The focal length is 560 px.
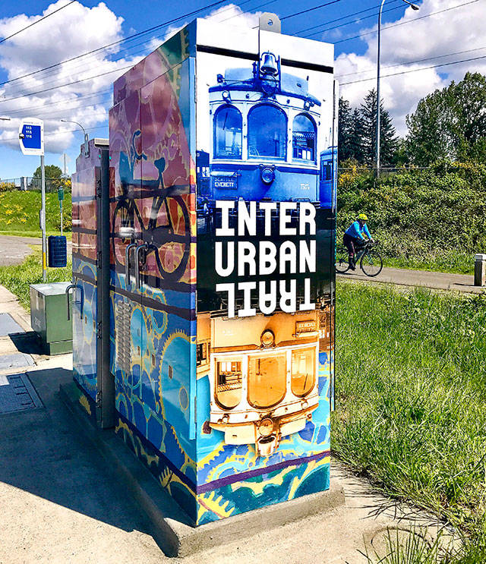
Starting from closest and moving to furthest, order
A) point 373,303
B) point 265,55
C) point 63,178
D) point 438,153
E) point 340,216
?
point 265,55 < point 373,303 < point 340,216 < point 438,153 < point 63,178

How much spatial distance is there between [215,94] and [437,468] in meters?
2.76

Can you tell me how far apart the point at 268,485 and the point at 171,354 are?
991mm

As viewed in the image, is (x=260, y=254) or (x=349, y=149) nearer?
(x=260, y=254)

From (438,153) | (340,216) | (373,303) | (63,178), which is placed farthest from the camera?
(63,178)

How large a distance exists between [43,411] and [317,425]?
3.03 m

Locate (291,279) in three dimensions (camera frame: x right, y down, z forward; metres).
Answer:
(0.29, -0.01, 3.37)

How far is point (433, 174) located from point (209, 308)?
26603mm

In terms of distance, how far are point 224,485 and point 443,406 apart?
217 cm

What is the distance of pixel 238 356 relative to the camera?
10.5 feet

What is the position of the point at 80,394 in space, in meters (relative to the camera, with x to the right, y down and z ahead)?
(-1.53, 1.05, 5.21)

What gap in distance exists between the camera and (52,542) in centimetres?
321

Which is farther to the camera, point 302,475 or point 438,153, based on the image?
point 438,153

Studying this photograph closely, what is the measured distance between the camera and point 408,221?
79.4 feet

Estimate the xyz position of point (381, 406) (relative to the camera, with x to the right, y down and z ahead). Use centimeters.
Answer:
(118, 106, 474)

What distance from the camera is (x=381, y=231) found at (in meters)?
24.5

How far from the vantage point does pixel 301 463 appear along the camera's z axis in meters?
3.49

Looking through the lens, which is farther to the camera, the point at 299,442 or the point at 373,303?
the point at 373,303

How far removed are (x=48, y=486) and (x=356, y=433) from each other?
227 cm

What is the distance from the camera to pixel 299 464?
348 cm

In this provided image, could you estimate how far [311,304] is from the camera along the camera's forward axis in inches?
137

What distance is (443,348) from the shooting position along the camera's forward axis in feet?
21.8

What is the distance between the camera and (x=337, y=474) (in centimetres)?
399
